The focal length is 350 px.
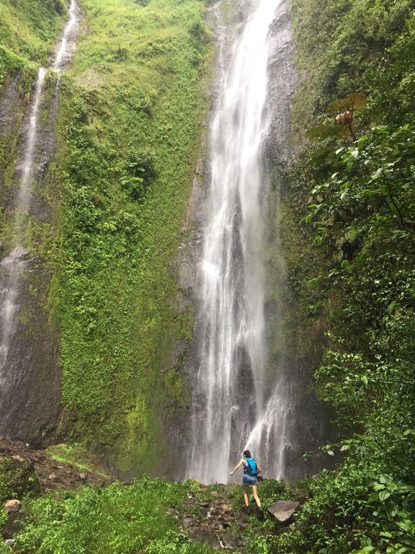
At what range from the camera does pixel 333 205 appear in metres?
3.27

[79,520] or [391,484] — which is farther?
[79,520]

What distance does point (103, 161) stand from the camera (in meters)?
16.9

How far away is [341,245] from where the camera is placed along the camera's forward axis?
10922mm

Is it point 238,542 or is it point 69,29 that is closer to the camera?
point 238,542

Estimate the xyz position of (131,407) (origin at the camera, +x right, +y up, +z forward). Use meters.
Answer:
(-2.71, -4.66, 12.53)

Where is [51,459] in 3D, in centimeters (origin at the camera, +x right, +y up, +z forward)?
(-445, -521, 1004)

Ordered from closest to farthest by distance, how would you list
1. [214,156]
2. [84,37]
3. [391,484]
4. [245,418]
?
[391,484]
[245,418]
[214,156]
[84,37]

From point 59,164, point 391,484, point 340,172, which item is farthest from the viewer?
point 59,164

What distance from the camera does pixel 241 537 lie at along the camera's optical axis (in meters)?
6.28

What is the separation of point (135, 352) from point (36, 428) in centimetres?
407

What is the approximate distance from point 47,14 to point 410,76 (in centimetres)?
2877

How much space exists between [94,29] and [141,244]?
66.8 ft

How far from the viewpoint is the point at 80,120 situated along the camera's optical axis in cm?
1727

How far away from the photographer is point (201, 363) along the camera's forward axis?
13.5 metres

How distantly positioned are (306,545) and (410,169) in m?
4.61

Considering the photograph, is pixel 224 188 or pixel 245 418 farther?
pixel 224 188

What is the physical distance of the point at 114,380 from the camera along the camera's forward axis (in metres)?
12.8

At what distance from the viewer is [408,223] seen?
9.65ft

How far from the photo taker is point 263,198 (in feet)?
53.2

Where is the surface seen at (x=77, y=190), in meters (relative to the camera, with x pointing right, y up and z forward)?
(-5.68, 3.76, 15.35)

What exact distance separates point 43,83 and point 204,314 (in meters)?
14.4

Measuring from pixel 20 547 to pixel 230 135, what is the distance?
1960cm
